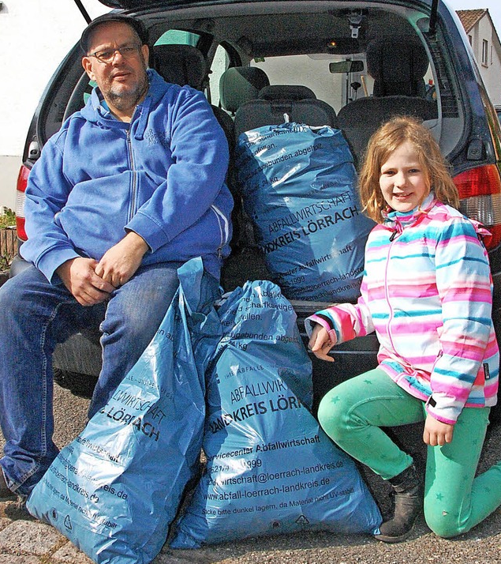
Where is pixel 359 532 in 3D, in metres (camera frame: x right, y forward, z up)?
(0.32, 2.13, -0.74)

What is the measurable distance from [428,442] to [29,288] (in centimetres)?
139

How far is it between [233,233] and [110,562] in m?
1.56

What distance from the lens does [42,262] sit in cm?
249

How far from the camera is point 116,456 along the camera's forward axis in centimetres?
201

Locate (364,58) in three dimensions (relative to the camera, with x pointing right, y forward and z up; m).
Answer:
(0.87, 5.49, 1.70)

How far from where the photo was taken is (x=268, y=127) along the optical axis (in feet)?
8.96

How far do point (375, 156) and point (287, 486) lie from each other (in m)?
1.05

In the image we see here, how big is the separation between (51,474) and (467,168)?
64.6 inches

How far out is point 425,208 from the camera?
2.16m

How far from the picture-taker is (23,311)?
240 centimetres

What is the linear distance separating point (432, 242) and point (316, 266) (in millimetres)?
533

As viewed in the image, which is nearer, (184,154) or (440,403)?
(440,403)

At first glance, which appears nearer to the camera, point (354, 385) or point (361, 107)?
point (354, 385)

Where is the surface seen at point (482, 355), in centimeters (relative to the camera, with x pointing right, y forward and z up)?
(64, 200, -20)

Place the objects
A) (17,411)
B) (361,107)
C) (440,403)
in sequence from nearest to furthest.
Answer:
(440,403), (17,411), (361,107)

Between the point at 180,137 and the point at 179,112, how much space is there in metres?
0.14

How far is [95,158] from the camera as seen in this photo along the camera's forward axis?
266cm

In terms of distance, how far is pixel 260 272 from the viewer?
3.12m

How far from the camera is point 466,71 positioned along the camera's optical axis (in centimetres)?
265

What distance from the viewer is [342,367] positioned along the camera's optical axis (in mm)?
2357

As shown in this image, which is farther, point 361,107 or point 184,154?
point 361,107

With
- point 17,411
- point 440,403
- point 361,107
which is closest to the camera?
point 440,403
